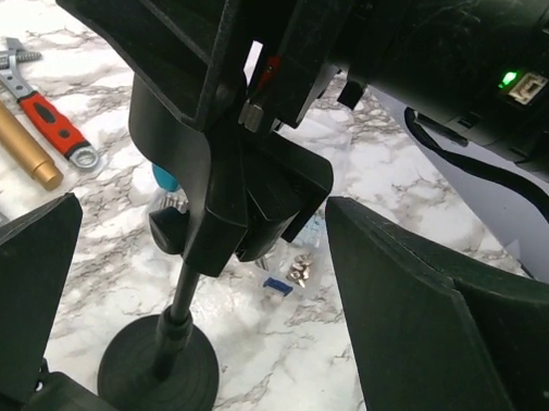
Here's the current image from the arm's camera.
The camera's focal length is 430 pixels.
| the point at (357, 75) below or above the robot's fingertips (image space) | above |
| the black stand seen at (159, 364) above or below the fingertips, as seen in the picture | below |
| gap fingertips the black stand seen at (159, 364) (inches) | 10.3 |
